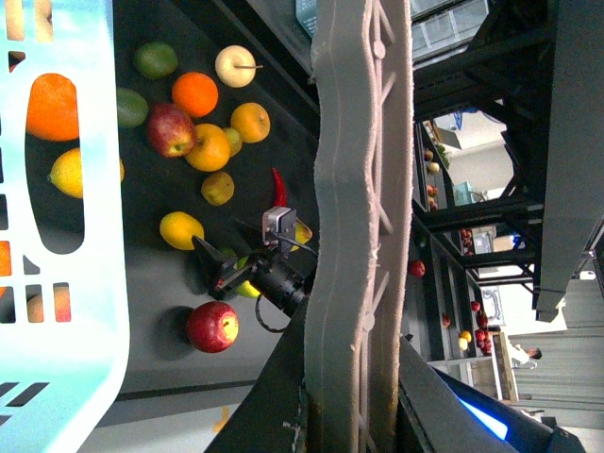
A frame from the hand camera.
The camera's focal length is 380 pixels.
Give the pixel coordinates of a lemon. It may not be in the frame, in which case answer "null". -> column 181, row 229
